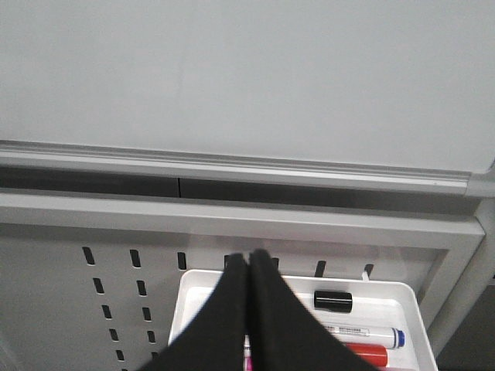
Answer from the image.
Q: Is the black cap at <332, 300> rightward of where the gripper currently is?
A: yes
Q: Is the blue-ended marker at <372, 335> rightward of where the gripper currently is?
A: yes
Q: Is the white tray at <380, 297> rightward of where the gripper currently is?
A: yes
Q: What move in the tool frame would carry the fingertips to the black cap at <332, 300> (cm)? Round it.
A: The fingertips will meet the black cap at <332, 300> after a gripper-frame move of 7 centimeters right, 15 centimeters down and 17 centimeters forward.
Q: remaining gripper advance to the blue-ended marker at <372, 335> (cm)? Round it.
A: The axial distance from the jaws to the blue-ended marker at <372, 335> is 14 centimeters.
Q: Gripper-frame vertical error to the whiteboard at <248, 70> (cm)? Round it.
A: For the arm to point straight at the whiteboard at <248, 70>, its up/down shift in the gripper's own frame is 5 centimeters up.
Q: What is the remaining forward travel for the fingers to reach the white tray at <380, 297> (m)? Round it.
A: The gripper's remaining advance to be level with the white tray at <380, 297> is 0.18 meters.
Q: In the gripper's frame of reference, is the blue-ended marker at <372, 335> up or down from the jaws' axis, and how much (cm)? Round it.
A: The up/down offset of the blue-ended marker at <372, 335> from the tool axis, in gripper coordinates, is 15 centimeters down.
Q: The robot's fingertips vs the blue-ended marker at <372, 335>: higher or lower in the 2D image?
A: In the 2D image, the robot's fingertips appear higher than the blue-ended marker at <372, 335>.
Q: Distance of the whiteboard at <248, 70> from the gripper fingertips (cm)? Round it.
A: The whiteboard at <248, 70> sits 14 centimeters from the gripper's fingertips.
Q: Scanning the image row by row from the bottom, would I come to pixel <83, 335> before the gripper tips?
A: Yes.
